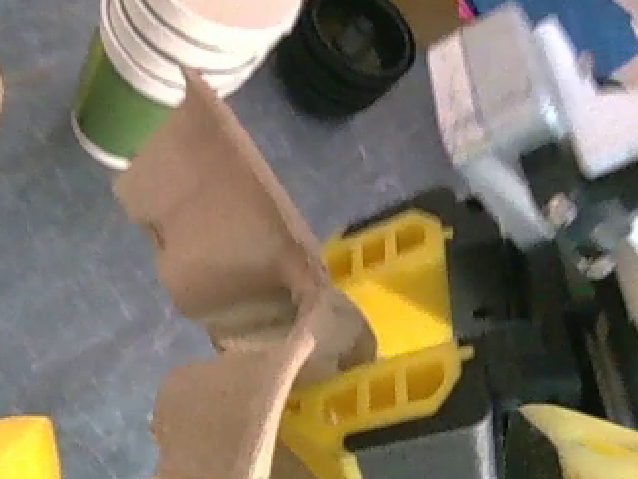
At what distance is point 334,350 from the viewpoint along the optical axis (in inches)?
8.15

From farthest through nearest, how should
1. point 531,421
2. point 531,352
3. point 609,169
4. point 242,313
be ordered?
point 242,313 > point 531,352 > point 609,169 > point 531,421

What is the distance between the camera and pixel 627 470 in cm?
7.7

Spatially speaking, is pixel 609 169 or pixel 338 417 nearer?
pixel 609 169

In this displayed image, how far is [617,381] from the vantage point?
18.7 cm

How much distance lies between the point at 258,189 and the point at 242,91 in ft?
1.184

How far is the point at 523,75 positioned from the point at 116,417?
32.5cm

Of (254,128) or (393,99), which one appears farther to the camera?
(393,99)

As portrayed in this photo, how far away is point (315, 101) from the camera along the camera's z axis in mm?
558

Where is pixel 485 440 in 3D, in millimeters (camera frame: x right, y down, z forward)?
(38, 46, 187)

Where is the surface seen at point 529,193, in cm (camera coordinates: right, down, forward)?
(4.3, -1.0, 16.0)

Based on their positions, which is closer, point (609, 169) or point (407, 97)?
point (609, 169)

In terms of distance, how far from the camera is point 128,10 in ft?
1.170

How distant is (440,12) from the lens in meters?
0.635

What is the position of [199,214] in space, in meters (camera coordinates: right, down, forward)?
(-0.034, -0.007, 0.216)

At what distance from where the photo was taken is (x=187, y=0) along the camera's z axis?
339 mm

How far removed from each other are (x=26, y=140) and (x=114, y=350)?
13.6cm

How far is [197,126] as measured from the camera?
215mm

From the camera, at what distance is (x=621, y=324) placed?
0.193 meters

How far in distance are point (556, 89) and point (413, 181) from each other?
17.65 inches

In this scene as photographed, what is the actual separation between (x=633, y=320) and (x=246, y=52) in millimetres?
234

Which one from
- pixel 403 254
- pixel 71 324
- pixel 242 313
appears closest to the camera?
pixel 242 313
